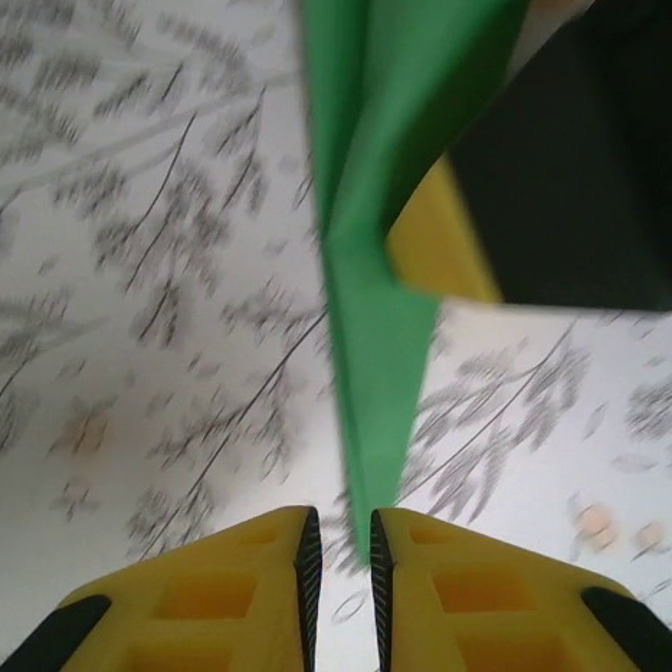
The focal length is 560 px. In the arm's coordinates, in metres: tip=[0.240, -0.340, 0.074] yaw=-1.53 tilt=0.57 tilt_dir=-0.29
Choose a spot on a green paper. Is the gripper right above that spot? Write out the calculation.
Green paper: pixel (409, 56)
Where the gripper would land: (300, 472)
Offset right in the picture: about 0.028 m
Offset up in the picture: about 0.110 m
Picture right, in the arm's axes = (cos(yaw), sin(yaw)) = (cos(-1.53), sin(-1.53)) = (0.041, -0.999)
Picture up, in the arm's axes = (-sin(yaw), cos(yaw)) = (0.999, 0.041)
Move = offset right * picture right + offset up * picture up = 0.028 * (0.041, -0.999) + 0.110 * (0.999, 0.041) = (0.111, -0.023) m
Goal = tip + move = (0.240, -0.340) + (0.111, -0.023) = (0.351, -0.363) m
Length of the move = sqrt(0.111^2 + (-0.023)^2) = 0.113 m
Lined up (within 0.02 m)? 0.113 >= 0.02, so no
